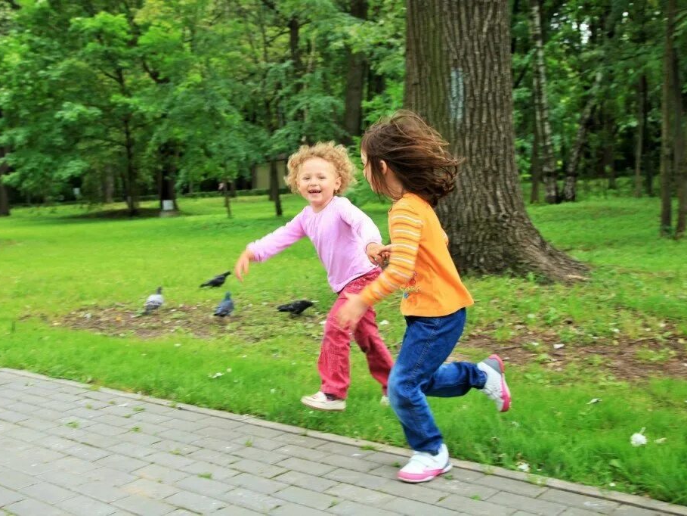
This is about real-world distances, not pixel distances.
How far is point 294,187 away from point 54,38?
91.6 feet

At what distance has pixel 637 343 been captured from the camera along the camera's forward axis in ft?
20.6

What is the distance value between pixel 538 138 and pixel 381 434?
18442 mm

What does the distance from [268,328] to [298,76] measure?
17213 mm

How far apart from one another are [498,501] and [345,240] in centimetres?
201

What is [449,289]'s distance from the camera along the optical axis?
12.2 feet

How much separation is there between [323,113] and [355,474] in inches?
738

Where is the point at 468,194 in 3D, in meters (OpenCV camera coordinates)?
(1.43, -0.73, 8.15)

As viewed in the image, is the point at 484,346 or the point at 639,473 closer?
the point at 639,473

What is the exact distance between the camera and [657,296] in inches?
280

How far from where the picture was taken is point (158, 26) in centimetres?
2672

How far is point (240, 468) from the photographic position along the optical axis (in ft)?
13.3

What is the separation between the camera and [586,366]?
5.86 m

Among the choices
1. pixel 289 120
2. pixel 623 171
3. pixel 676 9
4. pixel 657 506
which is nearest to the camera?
pixel 657 506

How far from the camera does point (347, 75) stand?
25954mm

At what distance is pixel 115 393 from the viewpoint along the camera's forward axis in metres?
5.69

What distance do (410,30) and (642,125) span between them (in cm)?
1763

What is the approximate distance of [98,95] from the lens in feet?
97.5

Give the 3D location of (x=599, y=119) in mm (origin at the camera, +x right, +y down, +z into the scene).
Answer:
(10665, -5742, 29699)

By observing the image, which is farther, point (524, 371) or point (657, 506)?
point (524, 371)

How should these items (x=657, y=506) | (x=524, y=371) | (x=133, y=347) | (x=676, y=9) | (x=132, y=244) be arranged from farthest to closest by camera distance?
(x=132, y=244) > (x=676, y=9) > (x=133, y=347) > (x=524, y=371) > (x=657, y=506)

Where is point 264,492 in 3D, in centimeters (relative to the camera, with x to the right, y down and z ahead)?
(-41, 121, 371)

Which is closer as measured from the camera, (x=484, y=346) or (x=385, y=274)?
(x=385, y=274)
